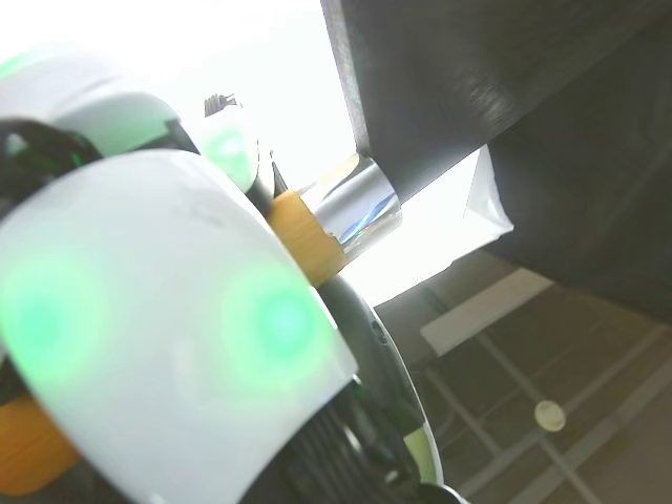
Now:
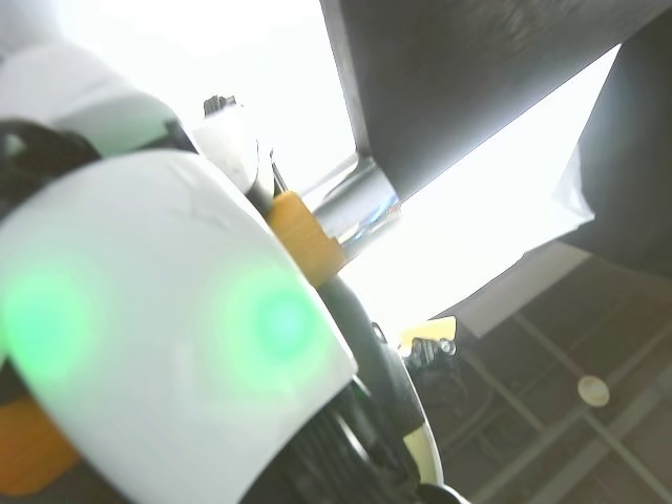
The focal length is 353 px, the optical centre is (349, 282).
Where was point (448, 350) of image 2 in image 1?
hidden
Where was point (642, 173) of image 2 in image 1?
[556, 190]
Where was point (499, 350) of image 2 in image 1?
[462, 371]
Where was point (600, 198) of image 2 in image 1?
[515, 209]
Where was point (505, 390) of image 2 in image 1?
[465, 411]
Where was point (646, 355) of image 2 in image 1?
[604, 384]
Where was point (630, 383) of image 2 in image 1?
[587, 412]
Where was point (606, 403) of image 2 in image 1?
[561, 429]
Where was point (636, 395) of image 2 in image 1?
[593, 423]
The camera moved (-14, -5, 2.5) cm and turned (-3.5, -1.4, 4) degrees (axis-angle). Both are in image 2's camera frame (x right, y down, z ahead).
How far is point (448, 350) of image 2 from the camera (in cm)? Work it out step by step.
Same point in image 1: hidden, so can't triangulate
Estimated depth ~ 37.2 cm
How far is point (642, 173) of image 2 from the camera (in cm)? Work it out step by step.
Same point in image 1: (556, 190)
Lens distortion: too large to triangulate
Estimated depth ~ 65.0 cm
